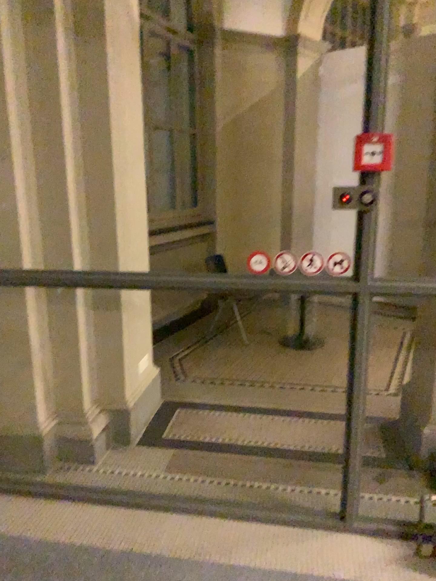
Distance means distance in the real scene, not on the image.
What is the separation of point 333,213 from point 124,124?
1.40m

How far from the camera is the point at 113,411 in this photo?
2.94 metres

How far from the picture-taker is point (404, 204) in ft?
6.21

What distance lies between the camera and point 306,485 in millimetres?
2535

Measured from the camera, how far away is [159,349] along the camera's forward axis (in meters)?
4.59

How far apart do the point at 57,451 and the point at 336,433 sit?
163 cm

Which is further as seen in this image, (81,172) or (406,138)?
(81,172)

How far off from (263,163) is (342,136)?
1.06 feet

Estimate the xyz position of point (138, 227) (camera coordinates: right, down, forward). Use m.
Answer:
(-0.47, -0.34, 2.88)

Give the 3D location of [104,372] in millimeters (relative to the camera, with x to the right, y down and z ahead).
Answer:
(-676, 529, 2891)

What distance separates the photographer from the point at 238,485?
2.54m

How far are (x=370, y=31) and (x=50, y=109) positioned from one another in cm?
159

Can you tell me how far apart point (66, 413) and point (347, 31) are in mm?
2385

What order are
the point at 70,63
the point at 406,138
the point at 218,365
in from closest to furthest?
the point at 406,138 < the point at 70,63 < the point at 218,365

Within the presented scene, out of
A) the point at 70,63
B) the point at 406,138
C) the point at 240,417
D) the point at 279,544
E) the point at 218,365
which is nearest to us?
the point at 406,138

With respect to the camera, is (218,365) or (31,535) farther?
(218,365)

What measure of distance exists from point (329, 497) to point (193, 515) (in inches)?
27.6

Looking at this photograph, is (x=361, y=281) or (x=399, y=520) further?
(x=399, y=520)

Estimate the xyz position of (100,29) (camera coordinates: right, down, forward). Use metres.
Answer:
(-0.61, -1.33, 2.51)

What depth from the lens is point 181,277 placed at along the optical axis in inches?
84.0

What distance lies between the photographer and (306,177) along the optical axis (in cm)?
194

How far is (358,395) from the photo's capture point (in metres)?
2.12

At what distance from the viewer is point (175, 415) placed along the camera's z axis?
331 cm
